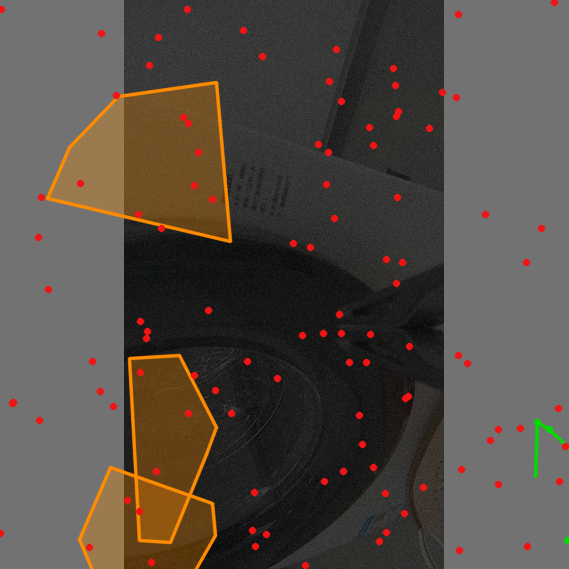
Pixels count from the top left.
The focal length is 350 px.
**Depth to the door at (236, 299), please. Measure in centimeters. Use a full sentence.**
The door at (236, 299) is at a depth of 23.0 cm.

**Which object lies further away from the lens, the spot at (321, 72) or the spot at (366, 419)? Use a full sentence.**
Of the two, the spot at (321, 72) and the spot at (366, 419), the farther is the spot at (321, 72).

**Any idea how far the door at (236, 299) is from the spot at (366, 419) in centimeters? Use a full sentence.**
Taking depth into account, the door at (236, 299) and the spot at (366, 419) are 19.7 cm apart.

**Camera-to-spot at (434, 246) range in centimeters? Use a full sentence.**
The camera sees the spot at (434, 246) at a depth of 31.6 cm.

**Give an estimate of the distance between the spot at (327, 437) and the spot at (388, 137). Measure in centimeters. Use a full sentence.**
Measured in 3D, the distance from the spot at (327, 437) to the spot at (388, 137) is 64.1 cm.

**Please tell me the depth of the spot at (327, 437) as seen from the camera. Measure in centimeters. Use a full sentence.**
Relative to the camera, the spot at (327, 437) sits at a depth of 34.8 cm.

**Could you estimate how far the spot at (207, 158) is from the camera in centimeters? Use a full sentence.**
In camera coordinates, the spot at (207, 158) has a depth of 22.7 cm.

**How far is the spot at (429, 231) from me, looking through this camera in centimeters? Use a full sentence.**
From the viewpoint of this photo, the spot at (429, 231) is 30.5 cm away.

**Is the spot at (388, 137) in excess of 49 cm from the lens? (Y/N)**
Y

